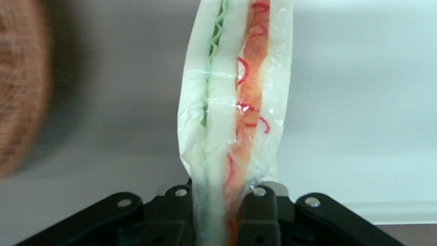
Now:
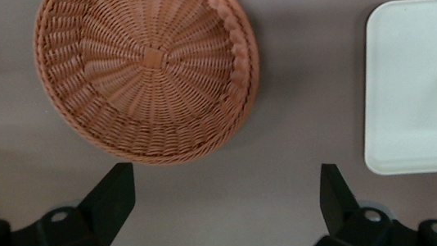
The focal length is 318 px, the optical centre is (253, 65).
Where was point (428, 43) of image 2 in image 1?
[353, 32]
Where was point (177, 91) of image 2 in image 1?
out of view
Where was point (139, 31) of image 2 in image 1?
out of view
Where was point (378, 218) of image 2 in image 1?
on the gripper
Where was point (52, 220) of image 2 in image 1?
on the gripper
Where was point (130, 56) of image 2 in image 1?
out of view
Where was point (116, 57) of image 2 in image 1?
out of view
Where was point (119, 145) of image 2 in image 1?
out of view
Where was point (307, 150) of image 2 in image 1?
hidden
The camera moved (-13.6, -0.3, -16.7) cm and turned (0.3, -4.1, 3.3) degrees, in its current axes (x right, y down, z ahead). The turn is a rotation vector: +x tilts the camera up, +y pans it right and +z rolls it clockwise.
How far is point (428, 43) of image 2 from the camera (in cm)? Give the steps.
Match in image 1: (353, 32)
Lens distortion: small
Without the rotation = (353, 32) rotated by (-0.3, 4.1, -3.3) degrees = (376, 26)
Shift in x = 376 - 428 = -52 px
Pixels from centre = 376 - 253 = 123 px
Depth = (focal length * move right - pixels from centre * move ahead) / shift = (318 * (-13.6) - 123 * (-16.7)) / (-52) = (-4324.8 - (-2054.1)) / (-52) = -2270.7 / (-52) = 43.7 cm
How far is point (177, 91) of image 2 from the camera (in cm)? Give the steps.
Match in image 1: out of view, so can't triangulate
Depth ≈ 46.2 cm
